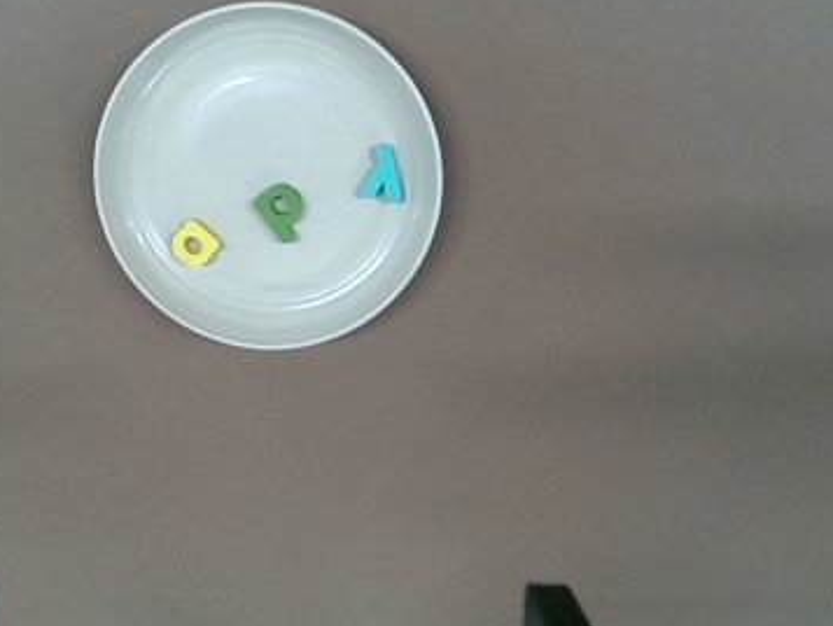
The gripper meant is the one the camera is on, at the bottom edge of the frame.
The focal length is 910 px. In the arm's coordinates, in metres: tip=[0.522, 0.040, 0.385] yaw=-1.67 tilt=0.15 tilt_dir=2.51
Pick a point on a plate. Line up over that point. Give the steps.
Plate: at (260, 96)
Spot straight below the gripper: (349, 220)
Offset right in the picture ≈ -0.051 m
Offset up in the picture ≈ 0.071 m
Picture right, in the arm's axes = (cos(yaw), sin(yaw)) = (cos(-1.67), sin(-1.67)) = (-0.099, -0.995)
Picture up, in the arm's axes = (-sin(yaw), cos(yaw)) = (0.995, -0.099)
Move = offset right × picture right + offset up × picture up = -0.051 × (-0.099, -0.995) + 0.071 × (0.995, -0.099) = (0.076, 0.044) m
New position = tip + move = (0.522, 0.040) + (0.076, 0.044) = (0.598, 0.084) m
Distance to move = √(0.076² + 0.044²) = 0.088 m
Lined up to begin with (within 0.02 m)? 0.088 ≥ 0.02, so no
